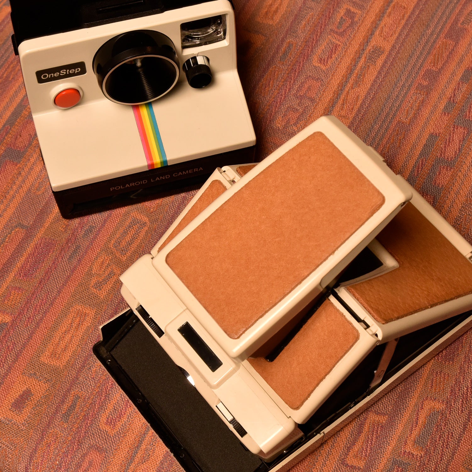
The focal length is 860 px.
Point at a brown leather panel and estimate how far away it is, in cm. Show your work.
Pixel: (274, 232)
Opposite edges: (197, 298), (351, 164)
Span in pixels = √((351 − 197)² + (298 − 164)²) = 204 px
Real span ≈ 8.5 cm
Depth = focal length × real span / span in pixels = 860 × 8.5 / 204 = 35.8 cm
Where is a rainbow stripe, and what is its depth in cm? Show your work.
Pixel: (150, 135)
Opposite edges: (141, 104), (158, 166)
Span in pixels = √((158 − 141)² + (166 − 104)²) = 64 px
Real span ≈ 3.5 cm
Depth = focal length × real span / span in pixels = 860 × 3.5 / 64 = 47.0 cm
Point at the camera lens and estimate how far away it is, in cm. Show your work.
Pixel: (136, 66)
Opposite edges: (97, 77), (176, 57)
Span in pixels = √((176 − 97)² + (77 − 57)²) = 81 px
Real span ≈ 4.3 cm
Depth = focal length × real span / span in pixels = 860 × 4.3 / 81 = 45.7 cm
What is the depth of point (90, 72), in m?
0.451
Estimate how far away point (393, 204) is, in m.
0.351
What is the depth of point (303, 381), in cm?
38.6
